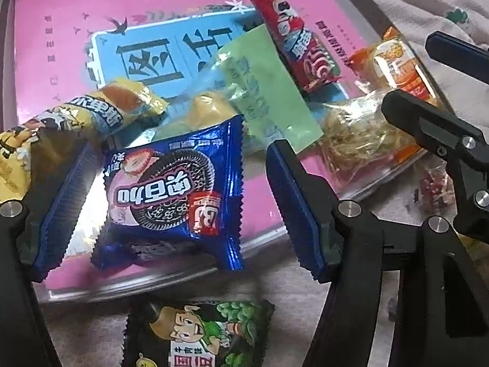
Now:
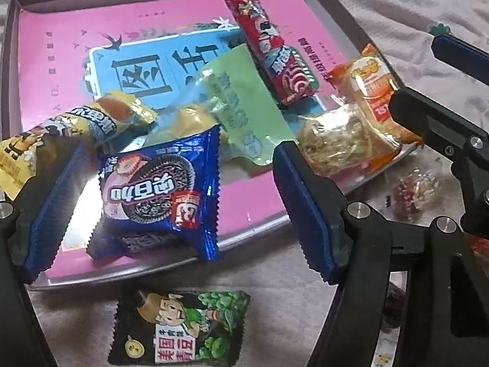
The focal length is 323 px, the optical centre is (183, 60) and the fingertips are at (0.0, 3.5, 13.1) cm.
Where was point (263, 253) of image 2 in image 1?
[287, 258]
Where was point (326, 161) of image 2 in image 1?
[354, 153]
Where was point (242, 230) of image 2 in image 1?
[264, 232]
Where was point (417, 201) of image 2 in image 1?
[446, 195]
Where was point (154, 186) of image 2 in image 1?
[168, 187]
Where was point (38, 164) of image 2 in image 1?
[34, 163]
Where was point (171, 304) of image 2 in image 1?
[188, 317]
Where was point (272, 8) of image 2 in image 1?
out of view
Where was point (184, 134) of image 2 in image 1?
[200, 125]
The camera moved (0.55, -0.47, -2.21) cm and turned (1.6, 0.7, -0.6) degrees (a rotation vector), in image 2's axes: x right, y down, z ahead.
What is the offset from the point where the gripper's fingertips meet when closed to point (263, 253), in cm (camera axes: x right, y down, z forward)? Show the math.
Same point in image 1: (287, 258)
Lens distortion: too large to triangulate
Estimated depth ≈ 16.7 cm
Right of the camera ≈ 4.8 cm
Down from the camera ≈ 11.7 cm
Offset = (right, down, depth) - fingertips = (4.8, 11.7, 16.7) - (0.0, 3.5, 13.1) = (4.8, 8.2, 3.6) cm
Between the fingers? no
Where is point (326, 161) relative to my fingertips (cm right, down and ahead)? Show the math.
Same point in image 1: (354, 153)
Lens distortion: too large to triangulate
Estimated depth ≈ 18.8 cm
Right of the camera ≈ 9.3 cm
Down from the camera ≈ 6.5 cm
Offset = (right, down, depth) - fingertips = (9.3, 6.5, 18.8) - (0.0, 3.5, 13.1) = (9.3, 3.0, 5.7) cm
Between the fingers? no
